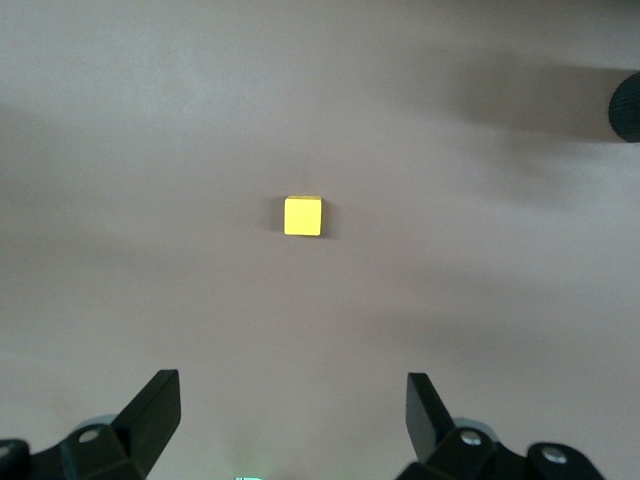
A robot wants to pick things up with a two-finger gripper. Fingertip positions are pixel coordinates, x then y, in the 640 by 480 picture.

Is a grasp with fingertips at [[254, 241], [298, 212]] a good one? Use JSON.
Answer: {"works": false, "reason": "finger_hits_object"}

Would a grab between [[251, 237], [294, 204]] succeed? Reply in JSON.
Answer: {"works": false, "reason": "finger_hits_object"}

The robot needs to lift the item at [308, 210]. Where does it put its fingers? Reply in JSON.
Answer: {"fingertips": [[280, 214], [328, 213]]}

